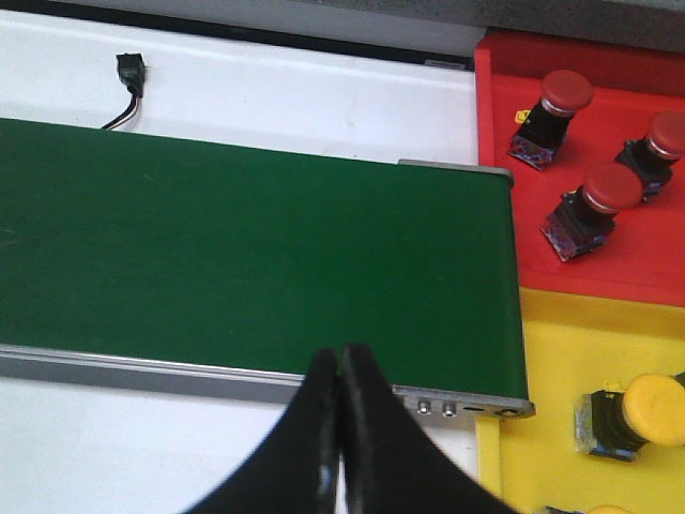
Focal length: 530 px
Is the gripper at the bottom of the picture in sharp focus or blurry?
Blurry

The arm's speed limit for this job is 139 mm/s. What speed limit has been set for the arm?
The arm's speed limit is 139 mm/s.

Given the point at 273,225 and the red tray @ 599,268, return the one farther from the camera.
the red tray @ 599,268

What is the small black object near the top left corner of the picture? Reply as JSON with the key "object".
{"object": "cable connector"}

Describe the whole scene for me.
A flat green surface with a metal edge, which looks like a conveyor belt, lies across a white table. On the right are a red area holding dark objects with red round tops and a yellow area holding similar objects with yellow tops. A dark gripper reaches in from the bottom, and a black cable connector lies on the table behind the green surface.

